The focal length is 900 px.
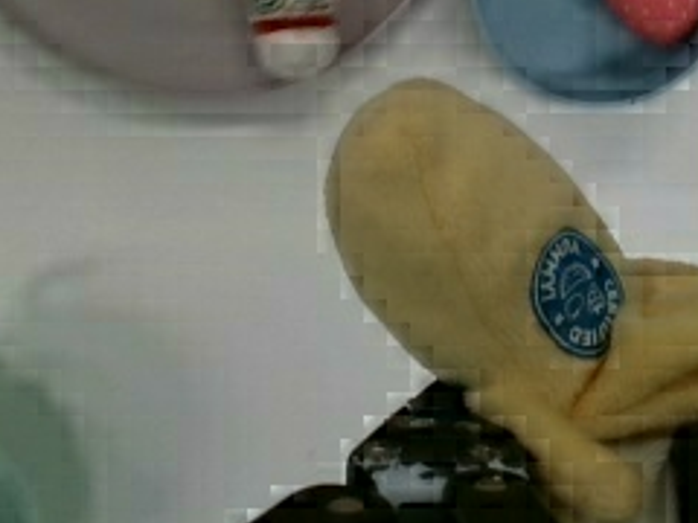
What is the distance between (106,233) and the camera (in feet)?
1.47

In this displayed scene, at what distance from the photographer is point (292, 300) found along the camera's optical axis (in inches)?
17.45

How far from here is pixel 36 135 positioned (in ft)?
1.48

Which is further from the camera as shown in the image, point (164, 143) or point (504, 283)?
point (164, 143)

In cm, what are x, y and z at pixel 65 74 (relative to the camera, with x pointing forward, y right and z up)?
(44.9, -14.0, 9.3)

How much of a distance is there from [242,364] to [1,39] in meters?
0.20

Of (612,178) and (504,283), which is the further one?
(612,178)

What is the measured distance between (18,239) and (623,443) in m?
0.37

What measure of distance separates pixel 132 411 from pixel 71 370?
0.04 meters

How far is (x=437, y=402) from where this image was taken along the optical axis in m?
0.14

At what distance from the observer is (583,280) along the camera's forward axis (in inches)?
5.82

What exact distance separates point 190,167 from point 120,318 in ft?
0.27

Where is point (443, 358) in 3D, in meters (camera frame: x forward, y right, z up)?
(0.148, 0.016, -0.016)

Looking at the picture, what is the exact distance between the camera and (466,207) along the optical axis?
14.5 centimetres

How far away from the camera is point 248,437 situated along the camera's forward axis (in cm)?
44.3

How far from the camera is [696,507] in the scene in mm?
142

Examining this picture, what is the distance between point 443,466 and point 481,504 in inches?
0.51

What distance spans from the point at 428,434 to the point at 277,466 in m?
0.32

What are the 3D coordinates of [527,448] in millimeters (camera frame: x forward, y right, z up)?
(132, 26, -28)

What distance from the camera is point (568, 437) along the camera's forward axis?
13.4 cm
